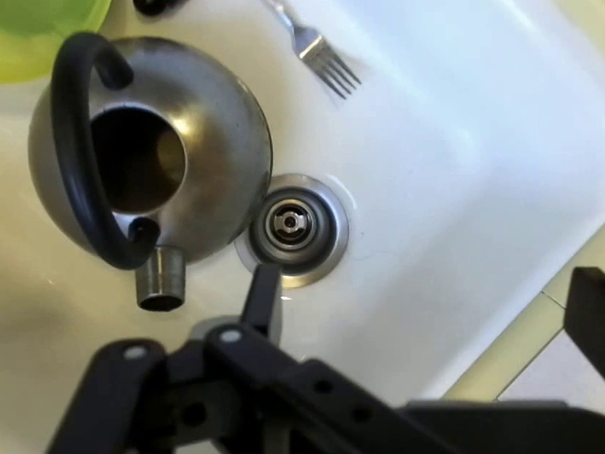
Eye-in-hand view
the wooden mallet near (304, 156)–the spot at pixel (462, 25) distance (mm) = no wooden mallet visible
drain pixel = (291, 223)
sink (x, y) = (471, 112)
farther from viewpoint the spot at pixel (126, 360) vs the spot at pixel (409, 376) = spot at pixel (409, 376)
